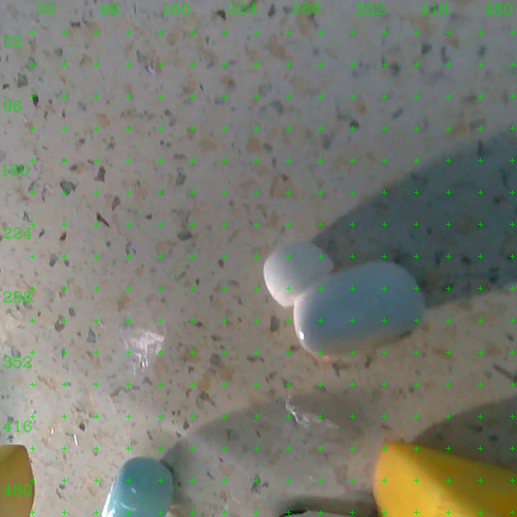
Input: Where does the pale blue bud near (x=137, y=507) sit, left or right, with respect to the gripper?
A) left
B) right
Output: A
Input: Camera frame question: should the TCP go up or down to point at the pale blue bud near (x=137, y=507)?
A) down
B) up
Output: A
